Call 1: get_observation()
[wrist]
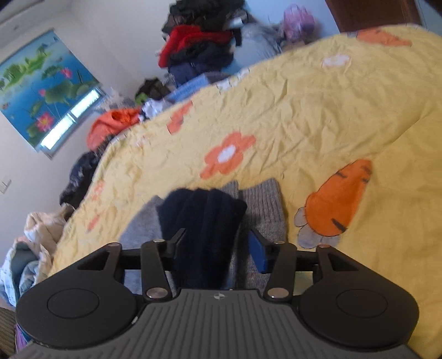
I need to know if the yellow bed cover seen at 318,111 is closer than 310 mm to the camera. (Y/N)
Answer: Y
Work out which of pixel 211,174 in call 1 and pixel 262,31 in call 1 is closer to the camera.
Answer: Pixel 211,174 in call 1 is nearer the lens.
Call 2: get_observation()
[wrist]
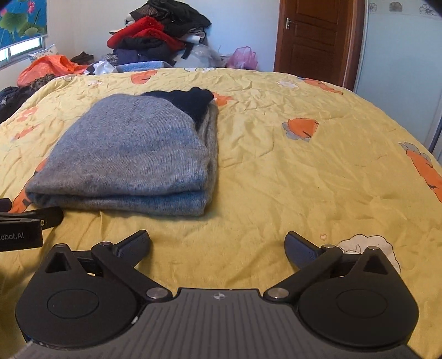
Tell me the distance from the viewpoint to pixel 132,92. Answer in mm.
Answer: About 447 mm from the camera.
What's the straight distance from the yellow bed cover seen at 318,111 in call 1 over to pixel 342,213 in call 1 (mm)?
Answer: About 162 mm, straight-line.
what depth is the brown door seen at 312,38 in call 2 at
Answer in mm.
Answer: 1713 mm or so.
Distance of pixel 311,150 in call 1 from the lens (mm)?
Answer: 211 mm or so.
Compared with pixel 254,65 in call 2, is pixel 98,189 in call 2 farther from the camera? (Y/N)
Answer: N
